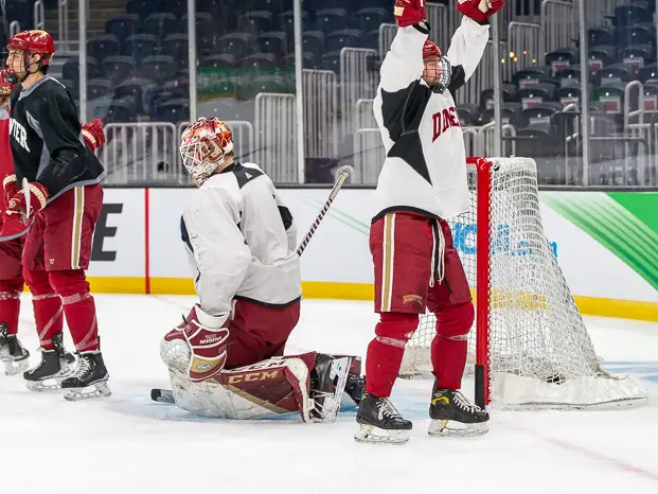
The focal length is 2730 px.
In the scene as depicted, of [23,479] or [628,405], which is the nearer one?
[23,479]

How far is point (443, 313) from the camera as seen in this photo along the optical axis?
366 inches

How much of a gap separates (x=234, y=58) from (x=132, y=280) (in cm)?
184

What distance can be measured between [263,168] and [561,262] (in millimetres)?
3783

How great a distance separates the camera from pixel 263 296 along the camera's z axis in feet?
31.1

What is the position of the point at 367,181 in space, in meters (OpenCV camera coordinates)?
(0.27, -0.46, 19.43)

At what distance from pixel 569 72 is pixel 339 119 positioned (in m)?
2.68

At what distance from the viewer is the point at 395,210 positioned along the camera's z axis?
8.98 m

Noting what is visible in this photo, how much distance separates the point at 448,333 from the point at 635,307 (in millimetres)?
6854

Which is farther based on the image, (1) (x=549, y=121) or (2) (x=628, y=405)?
(1) (x=549, y=121)

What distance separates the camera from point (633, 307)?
16050mm

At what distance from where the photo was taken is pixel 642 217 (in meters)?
16.0

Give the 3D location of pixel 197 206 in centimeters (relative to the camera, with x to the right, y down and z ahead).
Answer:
(-44, -14, 910)

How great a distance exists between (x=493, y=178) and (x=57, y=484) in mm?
3443

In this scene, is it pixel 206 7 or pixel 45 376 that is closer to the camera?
pixel 45 376

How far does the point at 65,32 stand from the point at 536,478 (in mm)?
13863

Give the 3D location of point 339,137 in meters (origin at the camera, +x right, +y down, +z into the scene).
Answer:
(0.08, -0.79, 19.71)

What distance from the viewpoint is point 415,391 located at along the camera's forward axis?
37.0ft

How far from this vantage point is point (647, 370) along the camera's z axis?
12270mm

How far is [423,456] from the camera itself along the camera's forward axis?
858cm

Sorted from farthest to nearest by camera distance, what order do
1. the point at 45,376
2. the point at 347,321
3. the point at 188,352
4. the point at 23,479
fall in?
the point at 347,321, the point at 45,376, the point at 188,352, the point at 23,479

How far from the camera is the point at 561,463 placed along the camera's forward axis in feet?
27.3

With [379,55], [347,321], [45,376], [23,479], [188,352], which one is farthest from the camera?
[379,55]
